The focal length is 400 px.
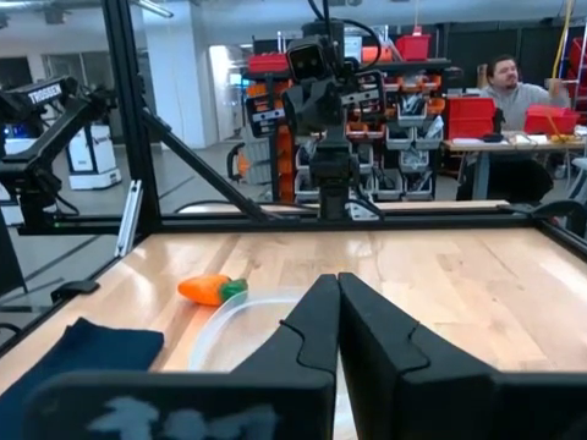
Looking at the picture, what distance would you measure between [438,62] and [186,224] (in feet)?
7.285

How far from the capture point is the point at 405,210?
83.9 centimetres

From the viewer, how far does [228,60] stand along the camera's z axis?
4.977 metres

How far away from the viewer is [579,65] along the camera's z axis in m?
4.021

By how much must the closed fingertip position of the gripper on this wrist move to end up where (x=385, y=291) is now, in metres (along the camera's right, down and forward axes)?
(0.116, 0.079, 0.433)

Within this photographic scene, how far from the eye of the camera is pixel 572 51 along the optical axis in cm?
404.0

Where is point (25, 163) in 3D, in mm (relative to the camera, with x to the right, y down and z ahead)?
(-509, -108, 745)

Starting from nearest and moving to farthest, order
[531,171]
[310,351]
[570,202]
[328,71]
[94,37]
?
[310,351] → [328,71] → [570,202] → [531,171] → [94,37]

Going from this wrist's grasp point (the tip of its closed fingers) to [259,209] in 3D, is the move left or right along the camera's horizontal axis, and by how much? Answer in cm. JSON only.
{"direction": "left", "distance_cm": 8.0}

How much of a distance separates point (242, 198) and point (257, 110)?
0.253 m

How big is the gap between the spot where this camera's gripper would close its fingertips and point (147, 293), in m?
0.511

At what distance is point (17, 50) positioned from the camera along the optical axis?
14.623 feet

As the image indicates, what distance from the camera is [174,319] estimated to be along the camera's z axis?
49.4 centimetres

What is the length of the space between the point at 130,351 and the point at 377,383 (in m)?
0.404

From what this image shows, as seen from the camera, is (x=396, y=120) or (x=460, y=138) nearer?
(x=396, y=120)

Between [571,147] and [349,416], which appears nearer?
[349,416]

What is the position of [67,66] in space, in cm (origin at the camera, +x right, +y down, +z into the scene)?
(-258.3, -175.6, 450.1)

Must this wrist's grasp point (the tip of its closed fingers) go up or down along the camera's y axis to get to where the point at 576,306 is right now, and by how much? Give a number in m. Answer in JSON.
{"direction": "down", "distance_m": 0.089}

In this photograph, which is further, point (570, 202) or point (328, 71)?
point (570, 202)

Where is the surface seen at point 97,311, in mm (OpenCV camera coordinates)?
(-261, 121, 522)

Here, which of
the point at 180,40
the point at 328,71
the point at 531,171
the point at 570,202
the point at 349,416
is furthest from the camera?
the point at 180,40

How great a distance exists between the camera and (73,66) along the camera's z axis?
451.6 centimetres

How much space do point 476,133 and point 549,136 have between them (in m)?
0.463

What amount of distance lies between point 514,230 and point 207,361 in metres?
0.648

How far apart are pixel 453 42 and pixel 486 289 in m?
4.214

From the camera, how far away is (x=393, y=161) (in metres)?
2.772

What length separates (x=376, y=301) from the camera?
3.28 inches
